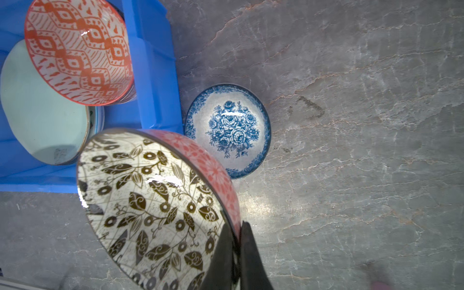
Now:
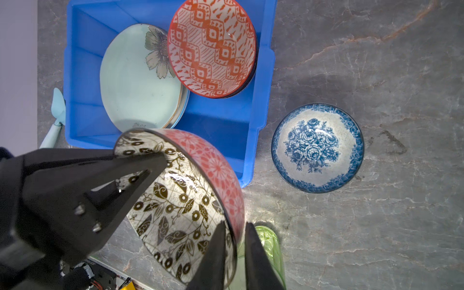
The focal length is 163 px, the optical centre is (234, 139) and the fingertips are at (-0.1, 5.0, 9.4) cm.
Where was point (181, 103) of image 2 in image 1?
[91, 117]
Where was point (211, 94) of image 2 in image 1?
[103, 101]
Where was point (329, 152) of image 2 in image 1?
[251, 132]
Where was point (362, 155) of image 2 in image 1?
[270, 129]
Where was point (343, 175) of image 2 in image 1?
[260, 153]
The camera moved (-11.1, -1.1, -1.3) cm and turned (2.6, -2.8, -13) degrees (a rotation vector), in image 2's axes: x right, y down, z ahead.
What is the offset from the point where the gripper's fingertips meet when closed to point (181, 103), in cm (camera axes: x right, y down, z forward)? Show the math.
Match in image 1: (91, 117)
Lens distortion: small
Without the rotation = (91, 117) rotated by (-2.6, 2.8, 13) degrees = (113, 96)
Parallax in x = 113 - 181 = -68 px
Pixels from centre = 113 - 234 = -121 px
Depth = (focal length * move right - pixels from centre * move ahead) / parallax = (163 * (-11.1) - (-121) * (-1.3)) / (-68) = (-1809.3 - 157.3) / (-68) = -1966.6 / (-68) = 28.9 cm
Right of the camera: about -9.5 cm
Down from the camera: about -6.1 cm
From the fingertips = (right, down, depth) - fingertips = (-9.5, -6.1, 28.9) - (-0.1, 5.0, 9.4) = (-9.4, -11.1, 19.5) cm
Is that point where the fingertips would close? no
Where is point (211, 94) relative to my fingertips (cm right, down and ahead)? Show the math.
Match in image 1: (103, 101)
Lens distortion: small
Without the rotation = (103, 101) rotated by (-2.6, 2.8, 13) degrees = (127, 84)
Parallax in x = 127 - 211 = -84 px
Pixels from centre = 127 - 234 = -107 px
Depth = (focal length * move right - pixels from centre * move ahead) / parallax = (163 * (-11.1) - (-107) * (-1.3)) / (-84) = (-1809.3 - 139.1) / (-84) = -1948.4 / (-84) = 23.2 cm
Right of the camera: about -3.3 cm
Down from the camera: about -6.0 cm
From the fingertips = (right, down, depth) - fingertips = (-3.3, -6.0, 23.2) - (-0.1, 5.0, 9.4) = (-3.2, -11.0, 13.8) cm
Is that point where the fingertips would close? no
